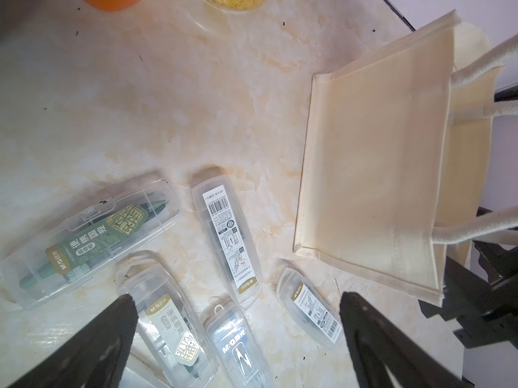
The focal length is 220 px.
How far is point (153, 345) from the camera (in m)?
0.192
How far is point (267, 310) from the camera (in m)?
0.269
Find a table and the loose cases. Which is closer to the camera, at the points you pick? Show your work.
Table: pixel (91, 101), depth: about 18.6 cm
Loose cases: pixel (226, 241), depth: about 22.4 cm
Depths: 18.6 < 22.4
Closer: table
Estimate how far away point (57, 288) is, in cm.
16.3
